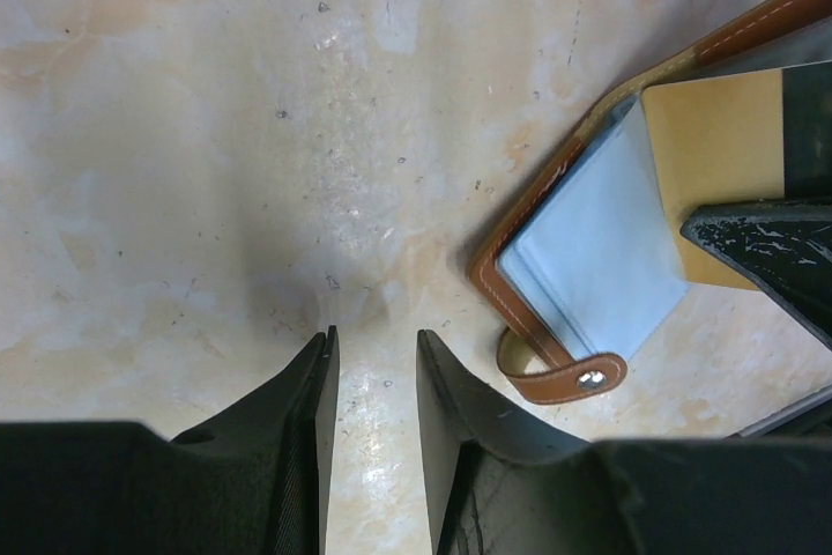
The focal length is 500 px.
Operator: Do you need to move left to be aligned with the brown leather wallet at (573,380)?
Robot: Nope
